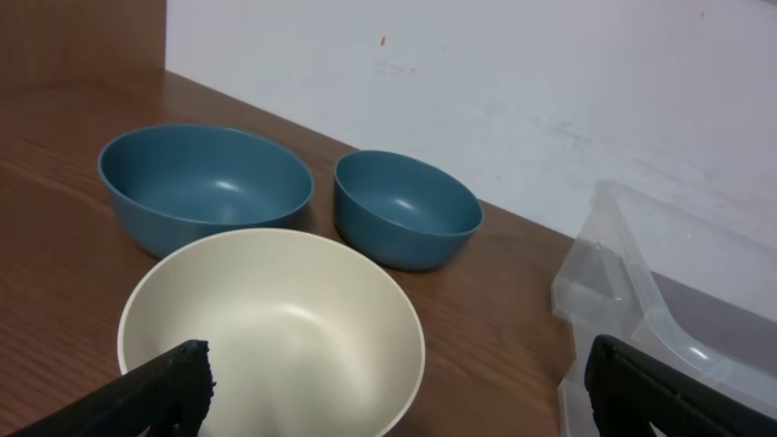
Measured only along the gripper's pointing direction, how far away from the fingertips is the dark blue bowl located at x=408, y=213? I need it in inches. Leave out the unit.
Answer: 14.8
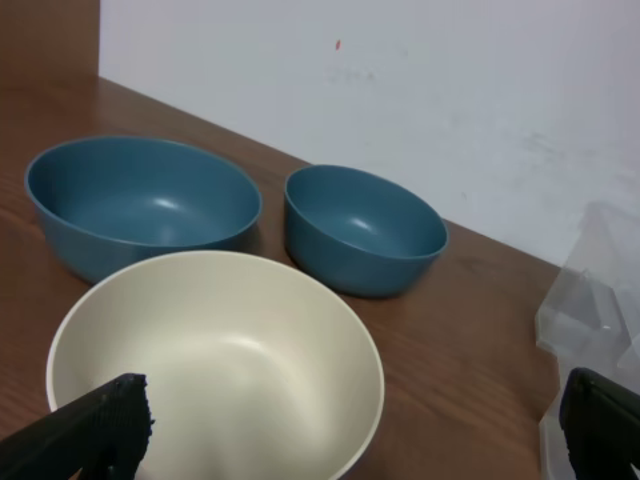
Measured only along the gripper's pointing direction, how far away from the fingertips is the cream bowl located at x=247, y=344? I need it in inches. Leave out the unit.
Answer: 6.7
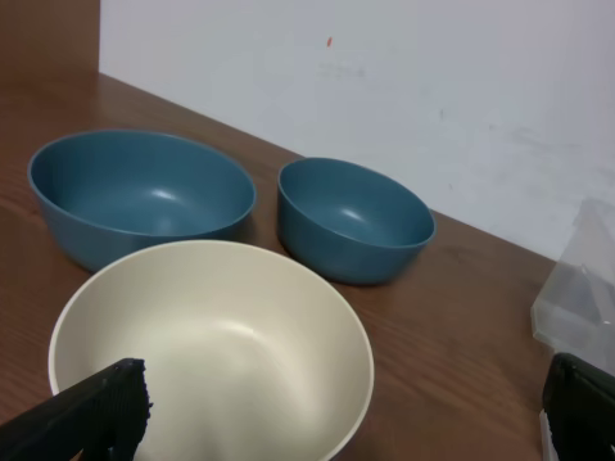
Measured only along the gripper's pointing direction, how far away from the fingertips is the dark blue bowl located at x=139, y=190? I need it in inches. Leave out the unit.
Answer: 12.1
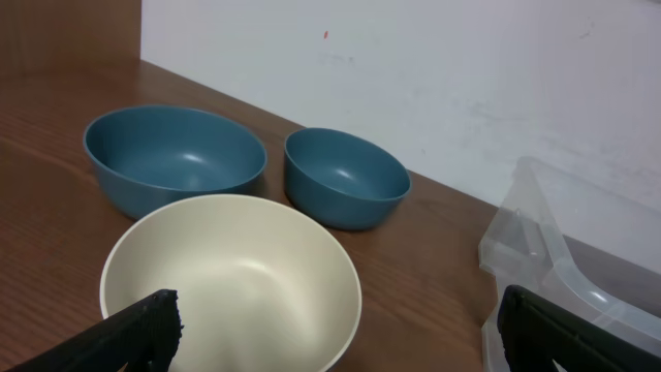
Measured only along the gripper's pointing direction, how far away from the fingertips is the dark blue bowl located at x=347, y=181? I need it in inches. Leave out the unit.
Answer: 15.1
